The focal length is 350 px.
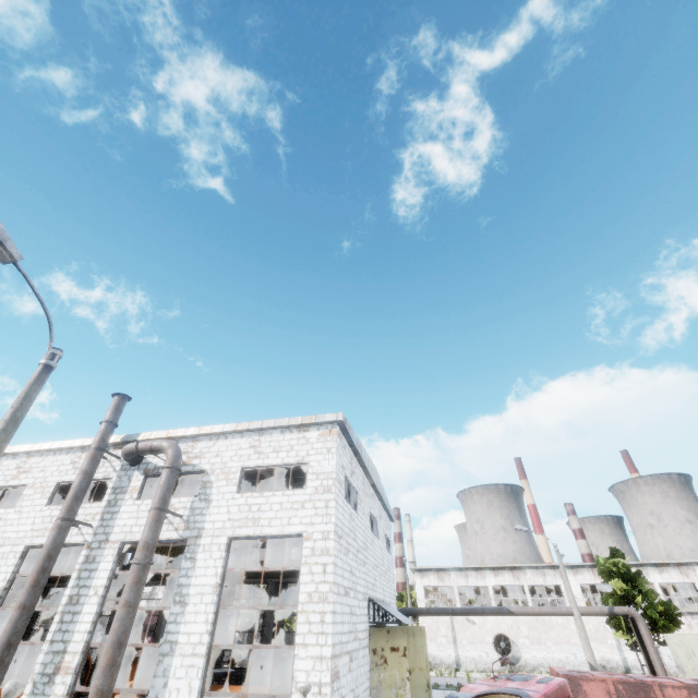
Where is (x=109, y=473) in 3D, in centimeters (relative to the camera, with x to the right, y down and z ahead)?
(-1061, 553, 1547)

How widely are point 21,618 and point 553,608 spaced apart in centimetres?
3124

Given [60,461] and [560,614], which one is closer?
[60,461]

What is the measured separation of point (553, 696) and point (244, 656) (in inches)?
1980

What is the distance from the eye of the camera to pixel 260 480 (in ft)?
68.0

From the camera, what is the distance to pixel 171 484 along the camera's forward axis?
43.7ft

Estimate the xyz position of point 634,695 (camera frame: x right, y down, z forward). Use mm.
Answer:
(8383, 10178, 10258)

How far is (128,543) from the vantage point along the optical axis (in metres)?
13.5

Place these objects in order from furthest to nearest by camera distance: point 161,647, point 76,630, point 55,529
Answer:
1. point 55,529
2. point 76,630
3. point 161,647

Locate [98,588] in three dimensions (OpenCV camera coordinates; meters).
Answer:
(-9.04, 8.65, 12.61)

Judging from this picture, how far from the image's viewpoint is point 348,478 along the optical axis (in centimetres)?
1538

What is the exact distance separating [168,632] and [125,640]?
4.00 feet

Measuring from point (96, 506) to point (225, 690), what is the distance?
864 centimetres

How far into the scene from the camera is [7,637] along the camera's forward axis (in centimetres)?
1111

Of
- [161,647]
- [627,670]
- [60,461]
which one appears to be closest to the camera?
[161,647]

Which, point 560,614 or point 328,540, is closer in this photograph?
point 328,540

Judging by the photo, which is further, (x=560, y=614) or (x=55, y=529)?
(x=560, y=614)

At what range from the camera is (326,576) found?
11305 mm

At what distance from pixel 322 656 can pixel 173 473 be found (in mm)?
8022

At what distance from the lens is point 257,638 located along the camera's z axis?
151 ft

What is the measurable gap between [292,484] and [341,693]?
1122cm

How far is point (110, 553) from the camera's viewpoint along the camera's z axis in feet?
43.6

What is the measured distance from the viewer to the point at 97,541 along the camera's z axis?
1369 centimetres
